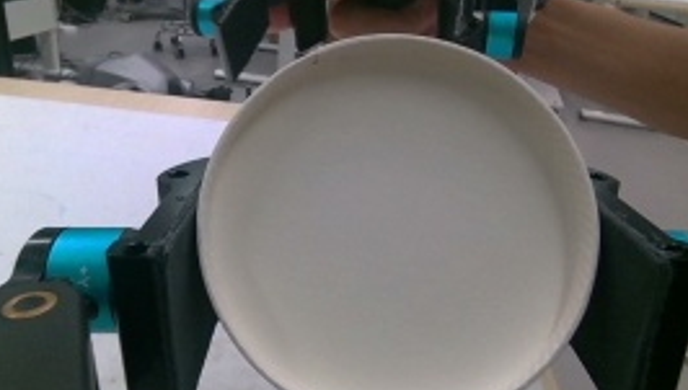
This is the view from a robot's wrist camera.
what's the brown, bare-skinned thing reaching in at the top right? it's a person's arm.
Work out how far the cup at 397,228 is from the camera's viewpoint. Tell me briefly. Roughly 8.7 cm.
Estimate the distance from the camera to point 518,133. Tell me briefly. Depth: 8.9 cm.
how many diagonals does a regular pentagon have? a regular pentagon has five diagonals.
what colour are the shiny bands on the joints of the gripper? they're a teal blue.
Depth reading at point 231,210? Answer in a sentence. I'd say 8.7 cm.
what depth is point 156,11 at
Tell me briefly. Estimated at 378.3 cm.
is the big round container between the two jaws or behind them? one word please between
